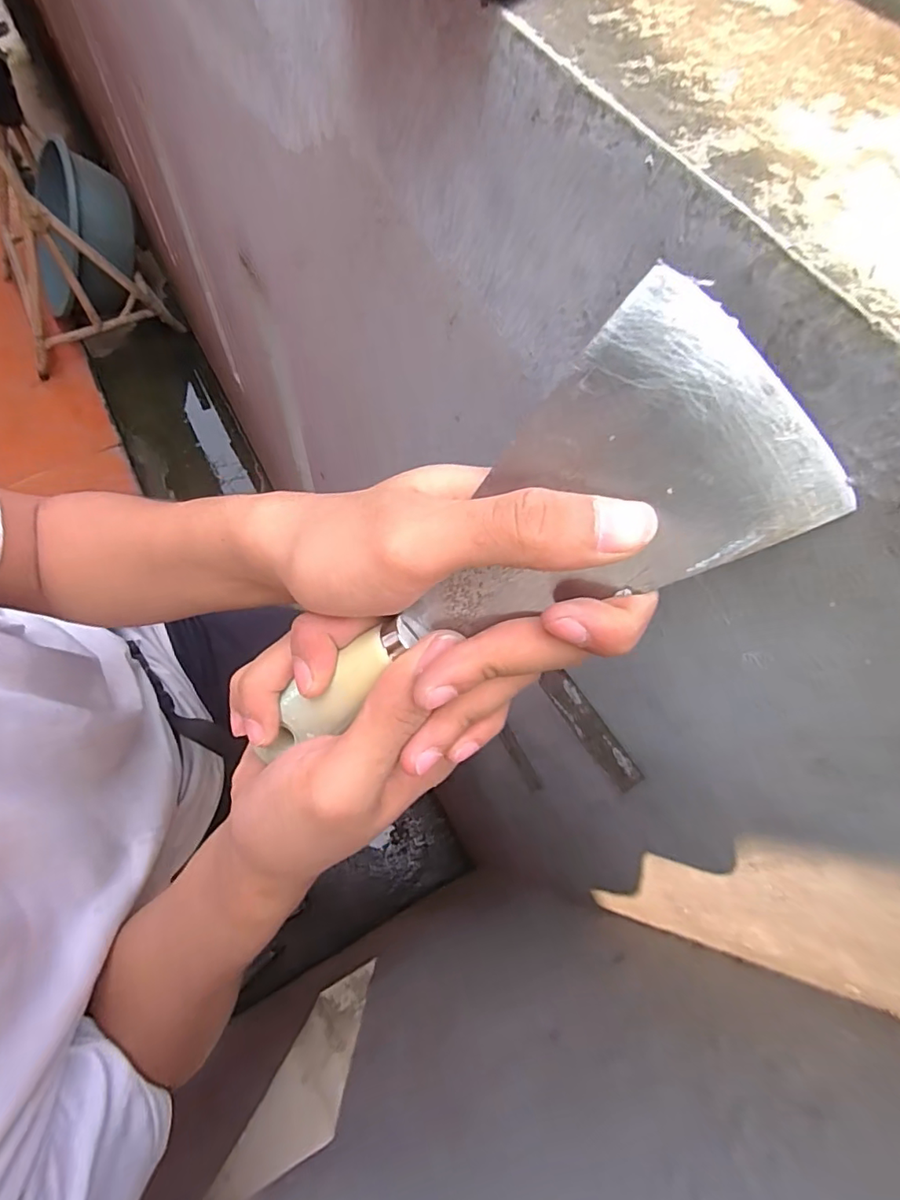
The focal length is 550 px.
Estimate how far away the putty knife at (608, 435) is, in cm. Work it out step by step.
Edge pixels: (277, 738), (855, 491)
Actual span across the line of sight ≈ 19.3 cm
Apparent span = √((855 - 277)² + (738 - 491)²) = 629 px
Depth = focal length · actual span / apparent span = 550 · 19.3 / 629 = 16.9 cm
